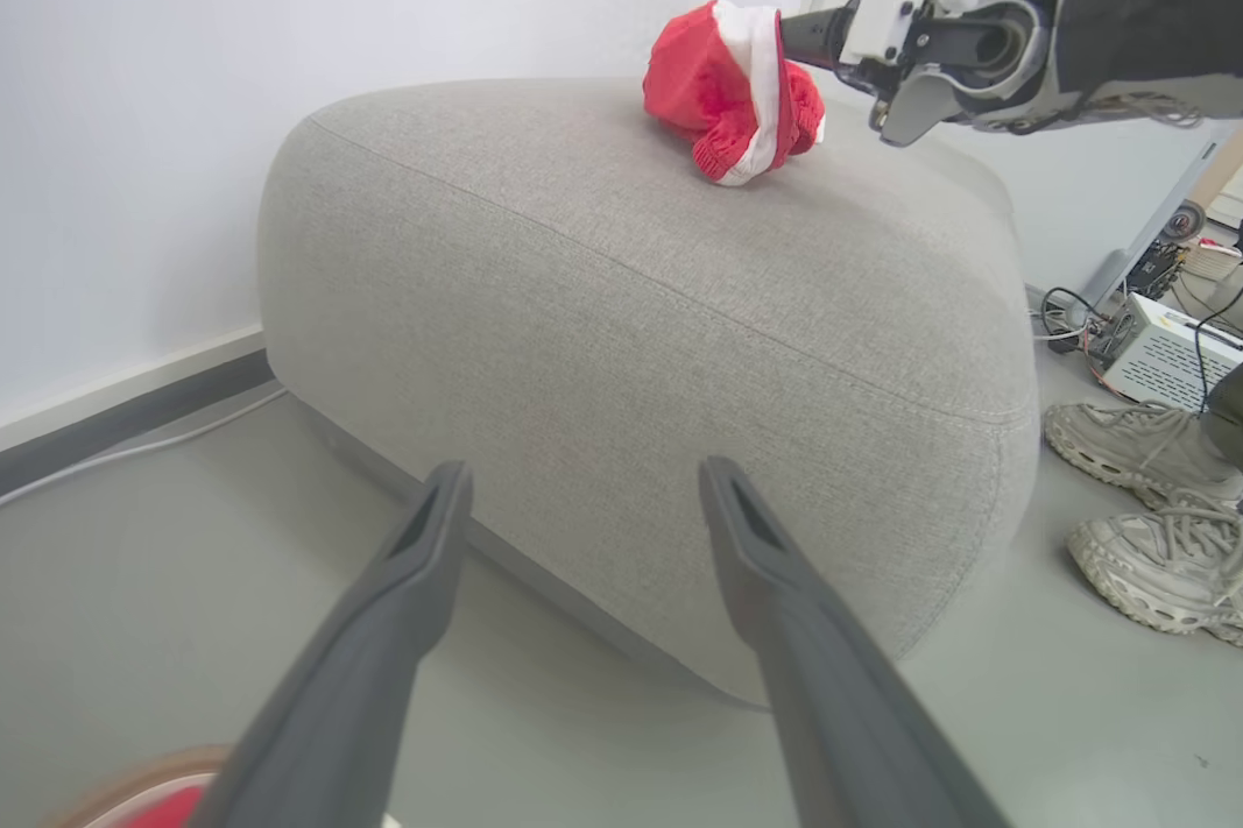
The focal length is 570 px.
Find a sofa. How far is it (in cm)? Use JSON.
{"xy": [666, 338], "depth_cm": 29.3}
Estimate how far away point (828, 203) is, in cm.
37.3
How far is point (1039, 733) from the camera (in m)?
0.498
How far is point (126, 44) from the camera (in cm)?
39.5
